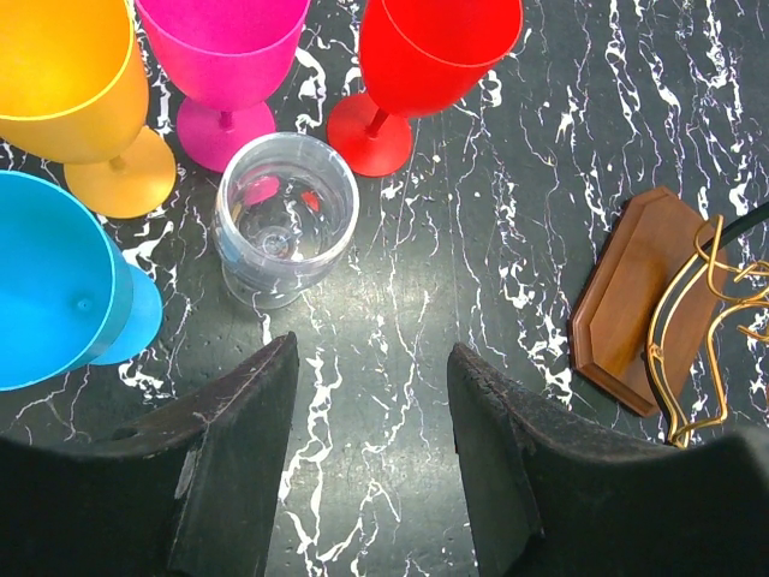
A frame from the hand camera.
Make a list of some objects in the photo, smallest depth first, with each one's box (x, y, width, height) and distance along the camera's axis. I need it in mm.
1. pink plastic goblet: [136, 0, 175, 172]; 211 mm
2. red plastic goblet: [327, 0, 196, 177]; 241 mm
3. yellow plastic goblet: [0, 0, 175, 219]; 271 mm
4. brown wooden plaque: [570, 188, 147, 228]; 457 mm
5. gold wire rack: [645, 215, 124, 233]; 463 mm

